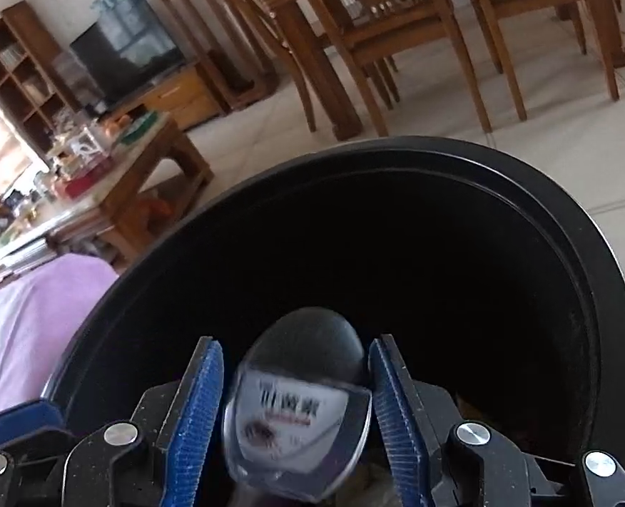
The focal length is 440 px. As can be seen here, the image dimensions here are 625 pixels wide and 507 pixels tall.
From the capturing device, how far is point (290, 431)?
0.103 metres

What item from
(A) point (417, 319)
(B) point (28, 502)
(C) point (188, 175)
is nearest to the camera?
(B) point (28, 502)

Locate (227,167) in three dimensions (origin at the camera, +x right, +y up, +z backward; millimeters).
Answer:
(-474, 482, -2437)

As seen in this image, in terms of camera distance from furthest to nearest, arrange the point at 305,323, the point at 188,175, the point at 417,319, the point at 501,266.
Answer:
the point at 188,175 → the point at 417,319 → the point at 501,266 → the point at 305,323

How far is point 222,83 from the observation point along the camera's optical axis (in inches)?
124.24

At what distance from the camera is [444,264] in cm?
24.1

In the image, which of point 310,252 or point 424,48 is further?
point 424,48

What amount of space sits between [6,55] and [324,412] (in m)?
4.758

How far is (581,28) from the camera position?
1.534 meters

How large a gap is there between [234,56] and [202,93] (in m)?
0.387

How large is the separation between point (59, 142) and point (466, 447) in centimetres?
280.8

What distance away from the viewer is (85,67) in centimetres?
335.5

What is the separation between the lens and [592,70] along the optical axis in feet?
4.899

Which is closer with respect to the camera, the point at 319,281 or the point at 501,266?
the point at 501,266

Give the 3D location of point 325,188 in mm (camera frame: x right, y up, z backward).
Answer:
(8, 38, -256)

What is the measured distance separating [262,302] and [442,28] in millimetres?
1408

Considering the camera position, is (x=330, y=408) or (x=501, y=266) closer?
(x=330, y=408)

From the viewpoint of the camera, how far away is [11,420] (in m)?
0.136

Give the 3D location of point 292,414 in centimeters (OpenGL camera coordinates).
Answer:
(-0.5, -4.0, -10.5)

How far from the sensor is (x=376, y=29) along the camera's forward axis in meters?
1.410

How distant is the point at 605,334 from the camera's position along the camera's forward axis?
0.115 metres

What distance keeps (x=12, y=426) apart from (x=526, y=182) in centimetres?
23.9

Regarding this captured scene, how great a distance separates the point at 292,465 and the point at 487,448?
4.8 centimetres
